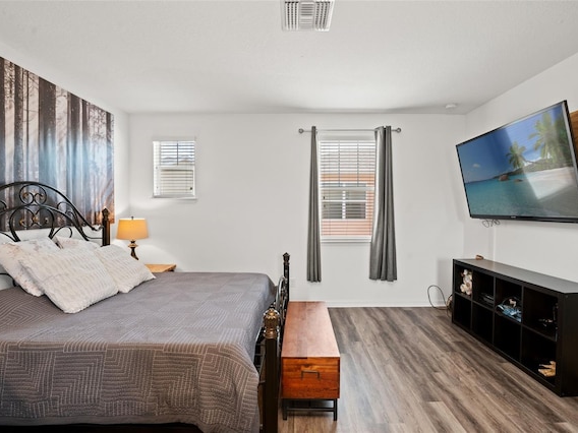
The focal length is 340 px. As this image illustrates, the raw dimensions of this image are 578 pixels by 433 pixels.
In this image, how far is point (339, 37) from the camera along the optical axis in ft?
7.96

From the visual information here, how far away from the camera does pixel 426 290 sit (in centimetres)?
446

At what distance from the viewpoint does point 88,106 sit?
3638 mm

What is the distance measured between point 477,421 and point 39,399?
2.39 meters

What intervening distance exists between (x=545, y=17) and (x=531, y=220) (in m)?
1.59

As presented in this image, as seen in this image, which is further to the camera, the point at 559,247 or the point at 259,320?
the point at 559,247

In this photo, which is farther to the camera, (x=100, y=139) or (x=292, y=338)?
(x=100, y=139)

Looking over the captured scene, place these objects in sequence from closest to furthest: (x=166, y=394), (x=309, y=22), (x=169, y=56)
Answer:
(x=166, y=394)
(x=309, y=22)
(x=169, y=56)

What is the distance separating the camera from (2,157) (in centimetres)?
254

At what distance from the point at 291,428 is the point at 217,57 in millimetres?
2755

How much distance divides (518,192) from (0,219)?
4183 millimetres

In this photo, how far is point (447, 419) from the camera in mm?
2066

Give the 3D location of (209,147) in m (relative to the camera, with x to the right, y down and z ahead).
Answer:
(-1.05, -0.90, 4.48)

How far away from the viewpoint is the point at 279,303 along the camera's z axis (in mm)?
2384

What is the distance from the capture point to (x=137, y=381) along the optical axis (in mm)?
1610

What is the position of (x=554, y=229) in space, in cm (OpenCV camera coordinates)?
(232, 11, 288)

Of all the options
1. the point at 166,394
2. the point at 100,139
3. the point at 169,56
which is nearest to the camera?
the point at 166,394

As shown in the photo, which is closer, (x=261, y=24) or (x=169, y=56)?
(x=261, y=24)

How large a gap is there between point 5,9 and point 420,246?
14.9 feet

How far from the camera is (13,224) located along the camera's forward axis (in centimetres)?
262

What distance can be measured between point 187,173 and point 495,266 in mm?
3775

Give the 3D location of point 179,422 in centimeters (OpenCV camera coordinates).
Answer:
(-53, 100, 165)

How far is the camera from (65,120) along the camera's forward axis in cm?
326
